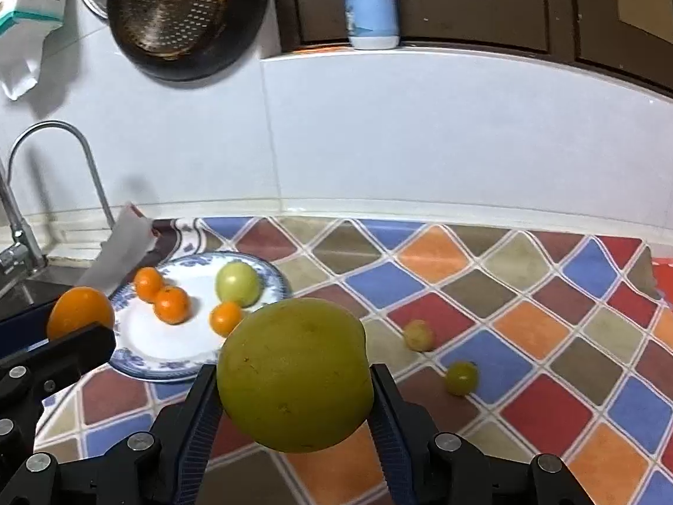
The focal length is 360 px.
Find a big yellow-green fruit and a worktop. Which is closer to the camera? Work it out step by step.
Big yellow-green fruit: pixel (296, 374), depth ≈ 8.5 cm
Worktop: pixel (512, 340), depth ≈ 29.4 cm
Depths: 8.5 < 29.4
Closer to the camera: big yellow-green fruit
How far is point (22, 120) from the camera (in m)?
0.50
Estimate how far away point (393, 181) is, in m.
0.42
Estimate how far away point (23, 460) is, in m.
0.07
